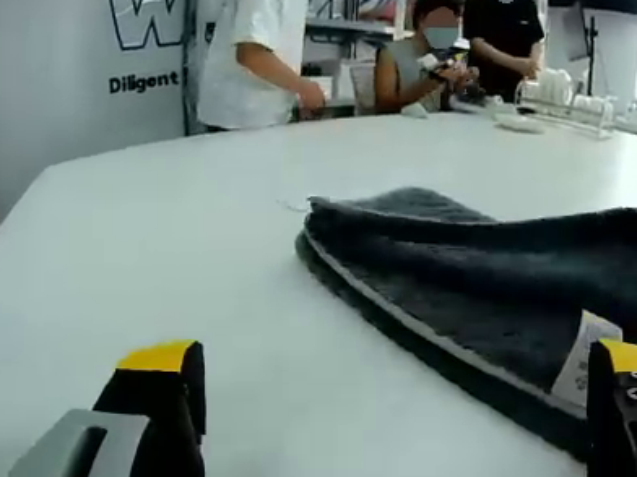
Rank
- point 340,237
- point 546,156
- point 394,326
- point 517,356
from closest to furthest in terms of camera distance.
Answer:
point 517,356
point 394,326
point 340,237
point 546,156

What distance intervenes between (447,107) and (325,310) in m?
1.390

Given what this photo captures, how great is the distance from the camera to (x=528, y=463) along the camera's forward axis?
11.7 cm

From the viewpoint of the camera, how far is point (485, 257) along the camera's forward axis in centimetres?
23.8

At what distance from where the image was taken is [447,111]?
1354 mm

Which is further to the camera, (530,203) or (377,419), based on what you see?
(530,203)

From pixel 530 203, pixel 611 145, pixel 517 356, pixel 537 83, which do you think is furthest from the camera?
pixel 537 83

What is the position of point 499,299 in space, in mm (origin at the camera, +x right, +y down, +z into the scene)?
(120, 44, 208)

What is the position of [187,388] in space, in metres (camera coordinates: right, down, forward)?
(-0.041, 0.045, 0.091)

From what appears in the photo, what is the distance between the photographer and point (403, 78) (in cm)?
140.0

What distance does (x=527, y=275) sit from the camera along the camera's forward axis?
207 mm

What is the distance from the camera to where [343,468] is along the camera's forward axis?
13.7 centimetres

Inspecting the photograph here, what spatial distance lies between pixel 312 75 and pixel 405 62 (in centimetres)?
149.5

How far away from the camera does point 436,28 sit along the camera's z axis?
1281 millimetres

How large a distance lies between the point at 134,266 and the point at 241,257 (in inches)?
4.34

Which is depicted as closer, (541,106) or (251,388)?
(251,388)

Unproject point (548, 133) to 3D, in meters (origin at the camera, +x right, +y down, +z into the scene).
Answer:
(0.779, -0.351, 0.949)

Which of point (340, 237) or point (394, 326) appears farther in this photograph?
point (340, 237)

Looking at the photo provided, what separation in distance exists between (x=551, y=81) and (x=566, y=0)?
5.047 metres

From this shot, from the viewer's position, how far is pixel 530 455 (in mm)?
121

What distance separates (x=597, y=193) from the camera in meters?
0.423

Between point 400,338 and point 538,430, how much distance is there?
0.348ft

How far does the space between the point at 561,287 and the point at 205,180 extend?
19.50 inches
